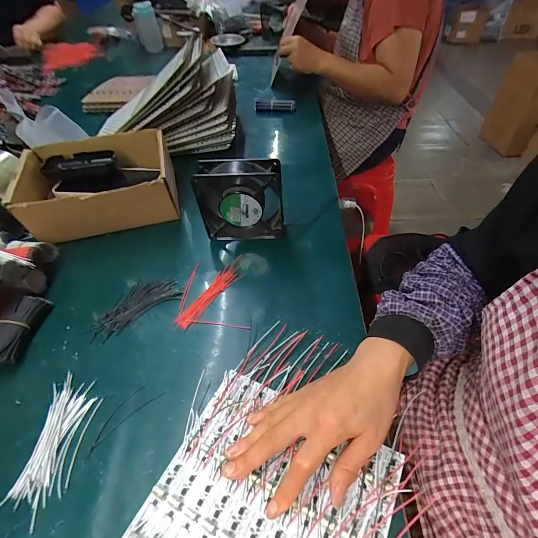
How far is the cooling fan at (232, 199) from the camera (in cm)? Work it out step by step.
Endpoints: (196, 200), (282, 200)
Physical size ≈ 13.1 cm
Size in pixels = 282 - 196 = 86 px
Focal length ≈ 310 px
Distance = focal length × physical size / size in pixels = 310 × 13.1 / 86 = 47.2 cm
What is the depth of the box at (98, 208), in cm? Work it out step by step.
Endpoints: (4, 203), (174, 170)
Physical size ≈ 29.9 cm
Size in pixels = √((174 - 4)² + (203 - 170)²) = 173 px
Distance = focal length × physical size / size in pixels = 310 × 29.9 / 173 = 53.6 cm
